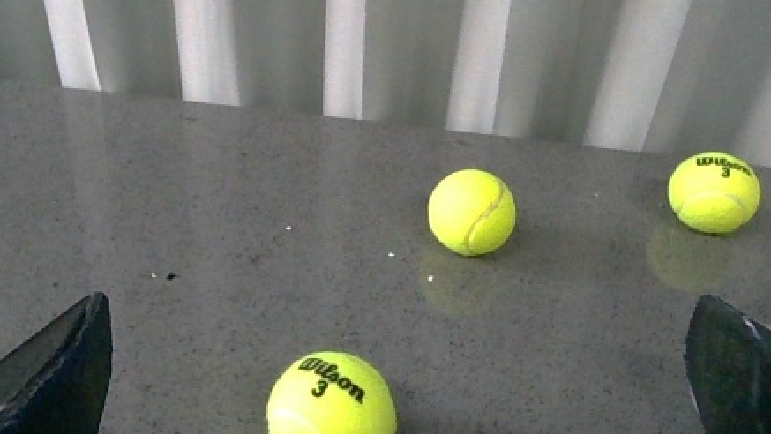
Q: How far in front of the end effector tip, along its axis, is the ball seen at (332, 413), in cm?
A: 16.7 centimeters.
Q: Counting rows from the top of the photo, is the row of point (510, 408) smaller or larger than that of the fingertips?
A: Larger.
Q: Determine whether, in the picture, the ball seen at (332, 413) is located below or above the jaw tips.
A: Below.
